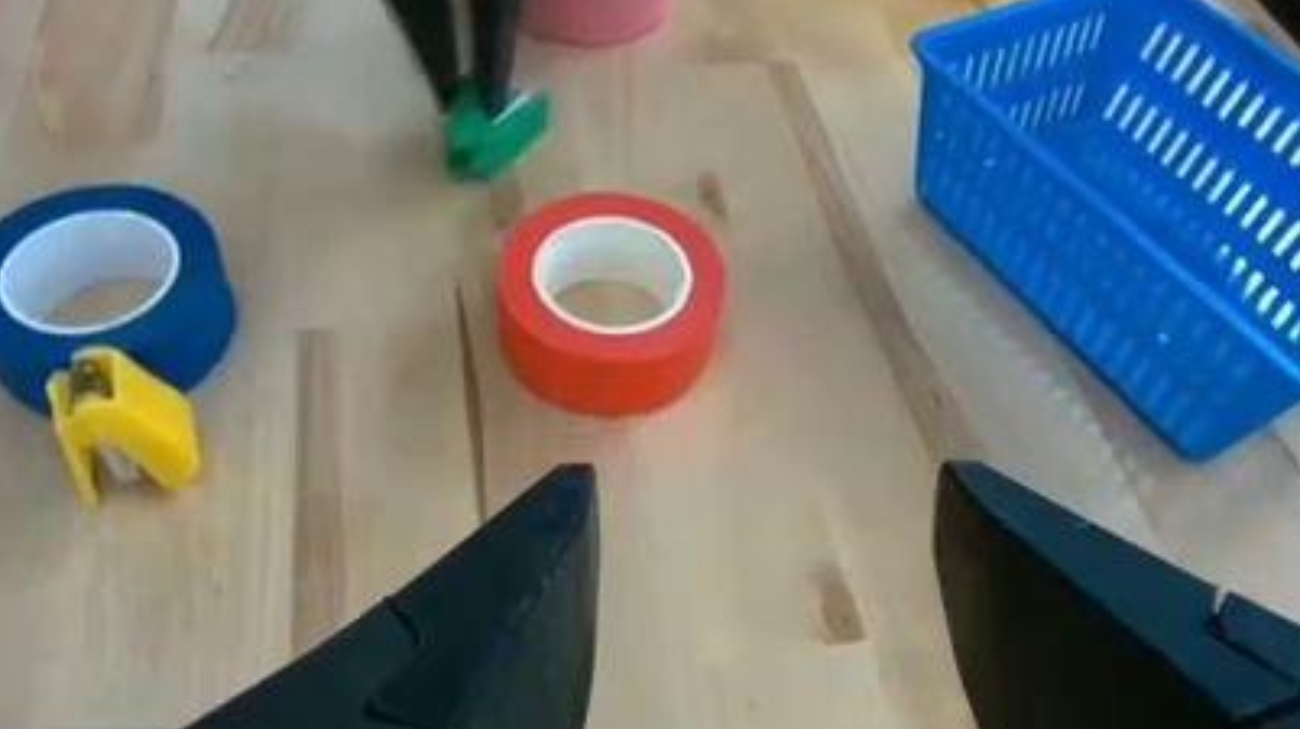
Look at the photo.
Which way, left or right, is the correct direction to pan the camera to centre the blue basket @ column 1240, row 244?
Right.
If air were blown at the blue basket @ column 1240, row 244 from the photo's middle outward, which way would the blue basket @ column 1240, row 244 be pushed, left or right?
Right.
